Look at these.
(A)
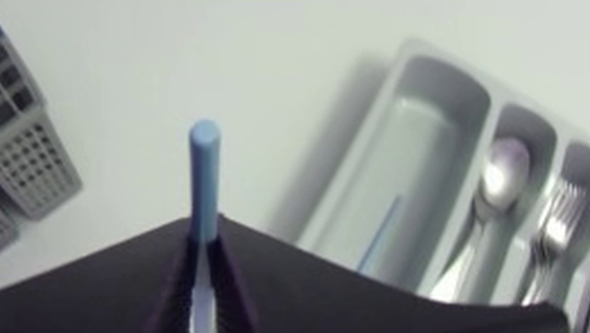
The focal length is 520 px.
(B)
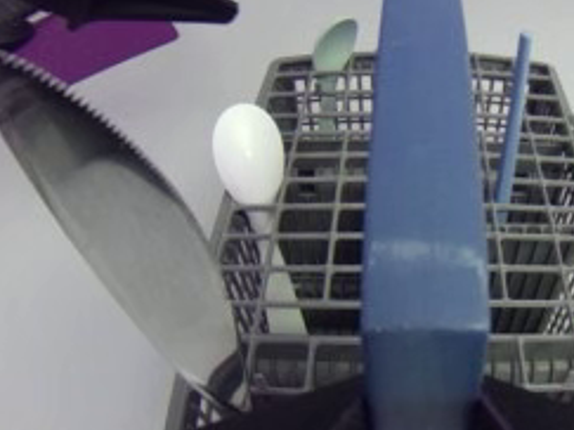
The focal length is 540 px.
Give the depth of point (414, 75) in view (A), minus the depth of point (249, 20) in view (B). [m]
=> -0.168 m
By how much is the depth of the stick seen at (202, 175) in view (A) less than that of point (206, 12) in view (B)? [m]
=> 0.165 m
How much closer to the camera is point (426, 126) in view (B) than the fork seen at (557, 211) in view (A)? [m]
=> 0.305 m
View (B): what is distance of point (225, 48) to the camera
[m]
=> approx. 0.536 m
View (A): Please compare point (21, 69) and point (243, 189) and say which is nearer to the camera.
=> point (21, 69)
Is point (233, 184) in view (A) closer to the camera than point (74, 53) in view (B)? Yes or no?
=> yes
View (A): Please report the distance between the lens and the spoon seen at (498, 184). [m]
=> approx. 0.389 m
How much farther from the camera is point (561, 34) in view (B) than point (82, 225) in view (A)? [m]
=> 0.140 m
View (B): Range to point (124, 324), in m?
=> approx. 0.325 m
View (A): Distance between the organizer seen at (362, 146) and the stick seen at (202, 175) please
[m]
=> approx. 0.274 m
